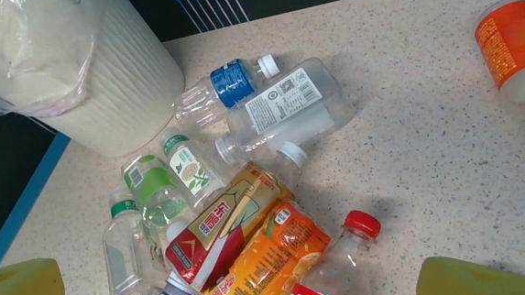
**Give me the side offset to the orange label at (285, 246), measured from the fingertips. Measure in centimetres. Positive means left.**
-4.4

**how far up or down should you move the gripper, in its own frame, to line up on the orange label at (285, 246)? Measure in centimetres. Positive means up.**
-15.1

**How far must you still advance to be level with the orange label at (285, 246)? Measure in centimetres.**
17.6

